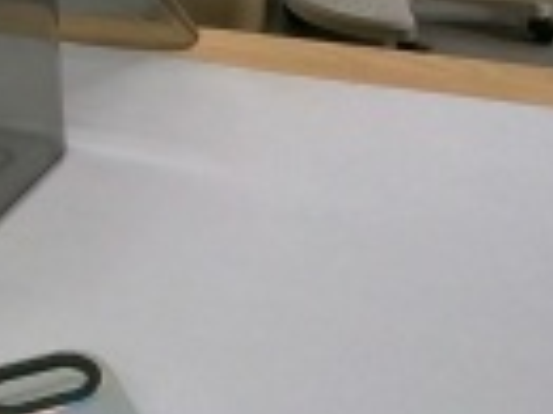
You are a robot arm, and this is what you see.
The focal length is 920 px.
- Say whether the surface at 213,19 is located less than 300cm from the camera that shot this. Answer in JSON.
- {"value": true}
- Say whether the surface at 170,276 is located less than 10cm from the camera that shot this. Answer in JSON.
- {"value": false}
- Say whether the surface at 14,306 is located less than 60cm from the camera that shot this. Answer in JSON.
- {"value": true}
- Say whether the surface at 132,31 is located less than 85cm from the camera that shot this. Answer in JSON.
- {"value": true}
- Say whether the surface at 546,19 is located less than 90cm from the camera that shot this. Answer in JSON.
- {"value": false}
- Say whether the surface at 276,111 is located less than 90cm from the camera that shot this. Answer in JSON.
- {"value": true}
